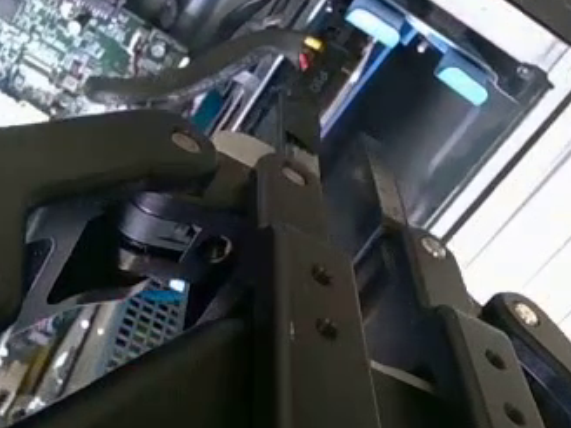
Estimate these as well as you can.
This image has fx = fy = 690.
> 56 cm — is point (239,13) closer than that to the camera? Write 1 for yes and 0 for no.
1
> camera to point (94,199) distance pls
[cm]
It's about 9.1 cm away.
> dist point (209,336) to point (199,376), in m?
It's about 0.007 m.
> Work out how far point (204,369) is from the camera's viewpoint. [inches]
Somewhere near 3.1 in.
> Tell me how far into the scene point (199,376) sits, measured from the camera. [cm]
Somewhere near 7.8 cm.
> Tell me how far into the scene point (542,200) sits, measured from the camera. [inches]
It's about 15.6 in away.
